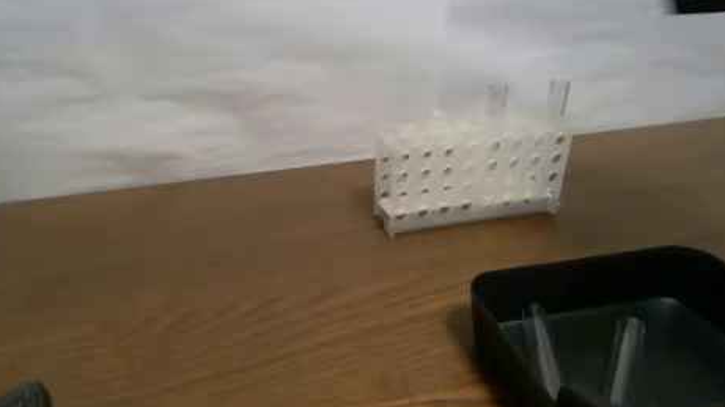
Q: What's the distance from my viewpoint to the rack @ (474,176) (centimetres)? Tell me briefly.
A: It's about 49.3 centimetres away.
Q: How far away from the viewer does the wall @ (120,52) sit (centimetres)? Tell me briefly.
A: 52.4 centimetres from the camera.
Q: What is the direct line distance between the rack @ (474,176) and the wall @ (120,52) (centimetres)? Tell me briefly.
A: Just about 38.8 centimetres.
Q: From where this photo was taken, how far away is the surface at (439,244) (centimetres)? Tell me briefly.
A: Looks like 48.6 centimetres.
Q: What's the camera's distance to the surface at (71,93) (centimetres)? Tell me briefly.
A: Depth: 52.6 centimetres.
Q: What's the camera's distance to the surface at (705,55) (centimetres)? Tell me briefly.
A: That's 73.7 centimetres.
